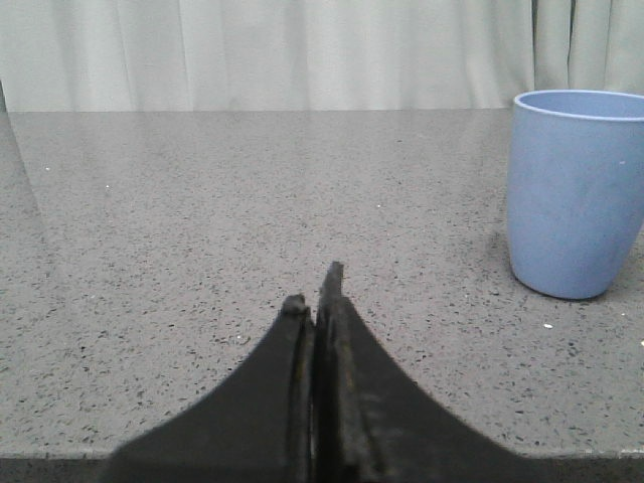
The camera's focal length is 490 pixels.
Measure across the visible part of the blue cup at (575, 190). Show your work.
Actual span ≈ 12.1 cm
Edge pixels: (575, 90), (575, 299)
Span in pixels = 299 − 90 = 209 px
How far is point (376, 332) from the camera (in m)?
0.254
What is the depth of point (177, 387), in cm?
22.1
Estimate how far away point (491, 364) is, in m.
0.232
